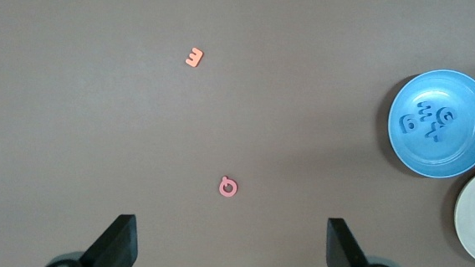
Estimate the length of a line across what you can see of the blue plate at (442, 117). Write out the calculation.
Actual size ≈ 19.3 cm
Opposite edges: (441, 70), (441, 177)
Size in the image = 177 - 70 = 107 px
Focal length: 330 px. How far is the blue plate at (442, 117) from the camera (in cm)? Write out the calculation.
Distance from the camera = focal length · actual size / size in the image = 330 · 19.3 / 107 = 59.5 cm
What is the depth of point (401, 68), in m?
0.607
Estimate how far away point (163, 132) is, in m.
0.609
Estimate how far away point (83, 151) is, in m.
0.611
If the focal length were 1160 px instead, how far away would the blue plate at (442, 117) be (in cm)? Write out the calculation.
Distance from the camera = focal length · actual size / size in the image = 1160 · 19.3 / 107 = 209.2 cm
